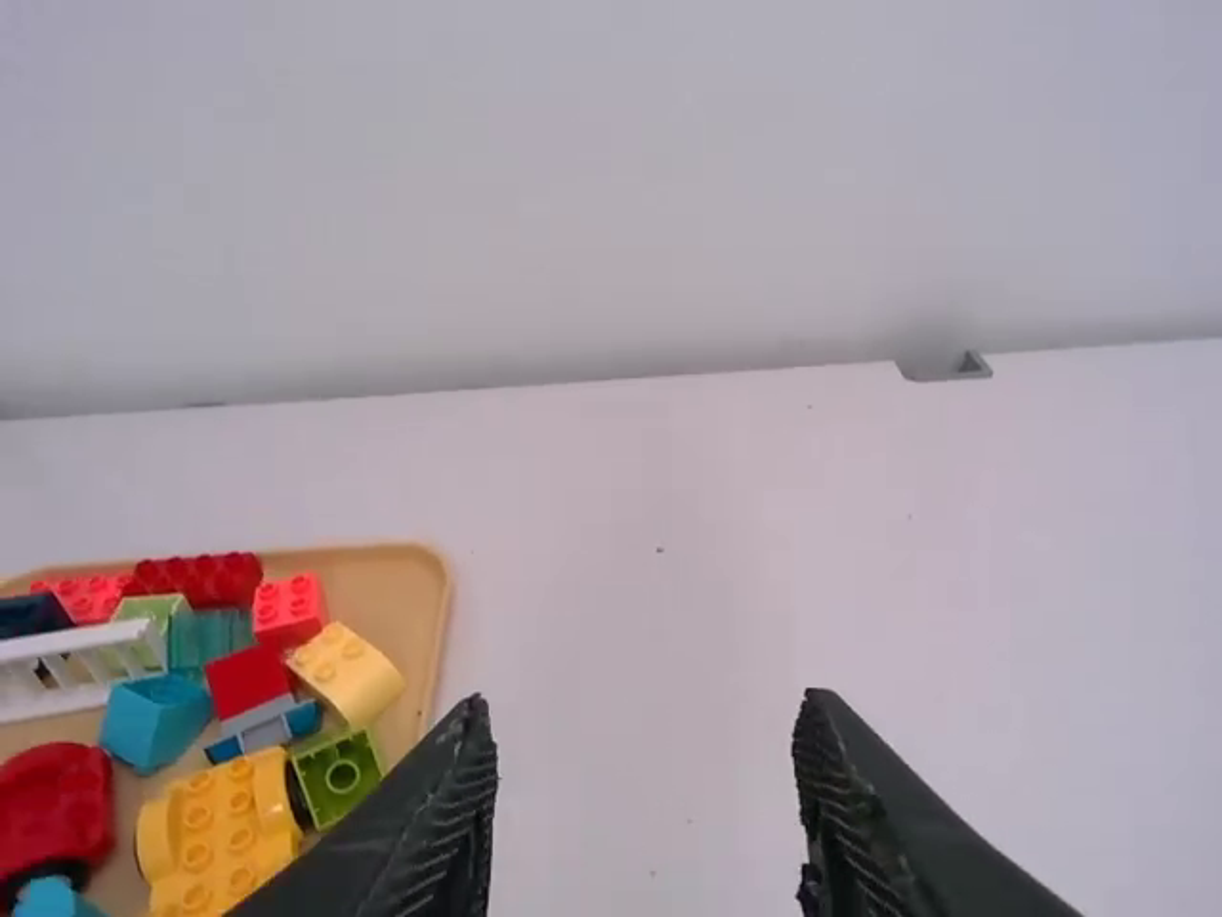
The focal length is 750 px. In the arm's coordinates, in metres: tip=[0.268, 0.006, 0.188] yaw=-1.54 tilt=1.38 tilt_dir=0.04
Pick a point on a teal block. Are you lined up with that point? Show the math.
Teal block: pixel (159, 715)
Going straight down, the gripper lands: below the picture
Error right in the picture ≈ -0.222 m
Error up in the picture ≈ 0.142 m
Picture right, in the arm's axes = (cos(yaw), sin(yaw)) = (cos(-1.54), sin(-1.54)) = (0.031, -1.000)
Picture up, in the arm's axes = (-sin(yaw), cos(yaw)) = (1.000, 0.031)
Move = error right × picture right + error up × picture up = -0.222 × (0.031, -1.000) + 0.142 × (1.000, 0.031) = (0.135, 0.226) m
Goal = tip + move = (0.268, 0.006) + (0.135, 0.226) = (0.403, 0.232) m
Length of the move = √(0.135² + 0.226²) = 0.263 m
Lined up (within 0.02 m)? 0.263 ≥ 0.02, so no
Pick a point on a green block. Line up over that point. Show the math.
Green block: pixel (337, 768)
Going straight down, the gripper lands: below the picture
Error right in the picture ≈ -0.136 m
Error up in the picture ≈ 0.120 m
Picture right, in the arm's axes = (cos(yaw), sin(yaw)) = (cos(-1.54), sin(-1.54)) = (0.031, -1.000)
Picture up, in the arm's axes = (-sin(yaw), cos(yaw)) = (1.000, 0.031)
Move = error right × picture right + error up × picture up = -0.136 × (0.031, -1.000) + 0.120 × (1.000, 0.031) = (0.116, 0.140) m
Goal = tip + move = (0.268, 0.006) + (0.116, 0.140) = (0.384, 0.146) m
Length of the move = √(0.116² + 0.140²) = 0.182 m
Lined up before moving (within 0.02 m)? 0.182 ≥ 0.02, so no
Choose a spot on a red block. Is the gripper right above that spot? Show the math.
Red block: pixel (291, 606)
Going straight down, the gripper lands: below the picture
Error right in the picture ≈ -0.187 m
Error up in the picture ≈ 0.209 m
Picture right, in the arm's axes = (cos(yaw), sin(yaw)) = (cos(-1.54), sin(-1.54)) = (0.031, -1.000)
Picture up, in the arm's axes = (-sin(yaw), cos(yaw)) = (1.000, 0.031)
Move = error right × picture right + error up × picture up = -0.187 × (0.031, -1.000) + 0.209 × (1.000, 0.031) = (0.203, 0.193) m
Goal = tip + move = (0.268, 0.006) + (0.203, 0.193) = (0.471, 0.199) m
Length of the move = √(0.203² + 0.193²) = 0.280 m
Lined up (within 0.02 m)? 0.280 ≥ 0.02, so no
